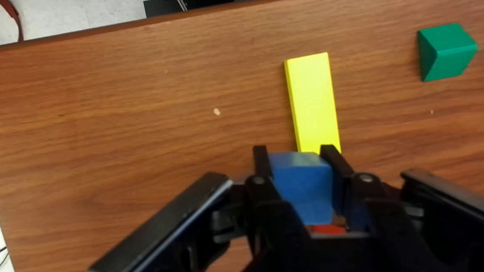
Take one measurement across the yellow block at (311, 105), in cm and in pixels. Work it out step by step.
Actual size ≈ 3.3 cm
Edge pixels: (291, 108), (334, 102)
Size in the image = √((334 − 291)² + (108 − 102)²) = 43 px
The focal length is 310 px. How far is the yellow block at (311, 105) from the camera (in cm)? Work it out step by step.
Distance from the camera = focal length × actual size ÷ size in the image = 310 × 3.3 ÷ 43 = 23.8 cm
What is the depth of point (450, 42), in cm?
22.5
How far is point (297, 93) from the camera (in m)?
0.231
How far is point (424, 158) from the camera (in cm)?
25.4
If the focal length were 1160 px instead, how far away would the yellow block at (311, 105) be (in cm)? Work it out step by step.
Distance from the camera = focal length × actual size ÷ size in the image = 1160 × 3.3 ÷ 43 = 89.0 cm
